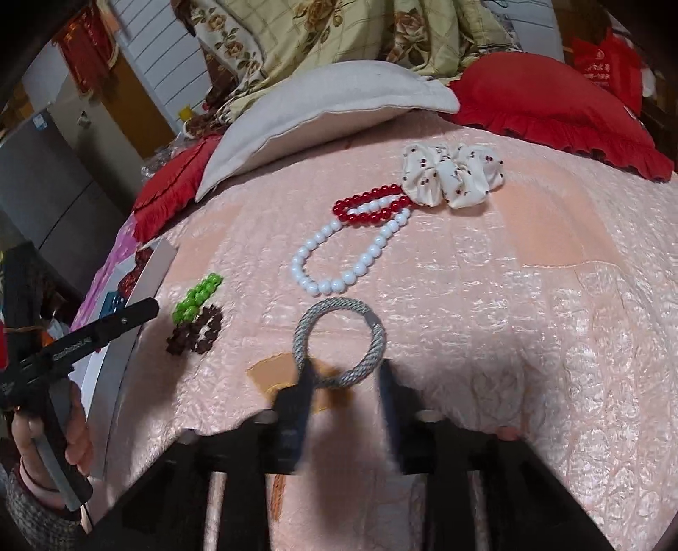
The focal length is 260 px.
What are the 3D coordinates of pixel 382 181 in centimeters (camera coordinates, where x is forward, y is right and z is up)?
(23.9, 4.1, 11.9)

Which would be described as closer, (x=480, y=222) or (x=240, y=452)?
(x=240, y=452)

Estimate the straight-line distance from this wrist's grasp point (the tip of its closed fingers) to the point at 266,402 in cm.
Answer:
5.8

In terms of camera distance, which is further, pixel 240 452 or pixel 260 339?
pixel 260 339

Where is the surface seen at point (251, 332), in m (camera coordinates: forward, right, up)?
(0.186, -0.066, -0.024)

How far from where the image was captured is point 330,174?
28.2 centimetres

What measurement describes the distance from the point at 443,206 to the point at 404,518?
213 millimetres

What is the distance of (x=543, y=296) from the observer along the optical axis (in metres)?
0.12

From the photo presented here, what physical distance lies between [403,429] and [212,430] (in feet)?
0.47

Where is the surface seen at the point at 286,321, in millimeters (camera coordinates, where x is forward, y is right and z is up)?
(181, -38, -15)

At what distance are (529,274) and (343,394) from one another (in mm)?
135

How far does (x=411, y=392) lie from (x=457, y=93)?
0.45 meters

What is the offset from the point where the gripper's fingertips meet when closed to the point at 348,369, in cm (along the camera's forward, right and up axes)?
(1.6, 0.3, -0.2)

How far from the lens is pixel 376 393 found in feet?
0.43

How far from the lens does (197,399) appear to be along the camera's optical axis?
169 millimetres

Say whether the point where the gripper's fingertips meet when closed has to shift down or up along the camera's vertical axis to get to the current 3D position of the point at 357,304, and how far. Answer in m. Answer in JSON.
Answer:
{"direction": "up", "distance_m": 0.034}

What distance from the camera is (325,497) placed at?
0.11 metres

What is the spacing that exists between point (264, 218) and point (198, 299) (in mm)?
116

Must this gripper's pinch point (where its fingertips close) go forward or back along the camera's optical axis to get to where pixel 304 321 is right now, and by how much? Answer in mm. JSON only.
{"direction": "forward", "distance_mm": 46}

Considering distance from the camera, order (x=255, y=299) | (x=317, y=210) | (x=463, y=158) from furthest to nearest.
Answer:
1. (x=317, y=210)
2. (x=255, y=299)
3. (x=463, y=158)

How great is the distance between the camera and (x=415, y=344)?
139 millimetres

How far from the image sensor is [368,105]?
0.24 meters

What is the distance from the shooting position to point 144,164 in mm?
657

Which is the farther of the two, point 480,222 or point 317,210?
point 317,210

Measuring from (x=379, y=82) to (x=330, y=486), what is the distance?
1.242ft

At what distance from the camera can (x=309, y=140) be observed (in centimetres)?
31.6

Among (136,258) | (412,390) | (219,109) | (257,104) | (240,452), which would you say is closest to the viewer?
(240,452)
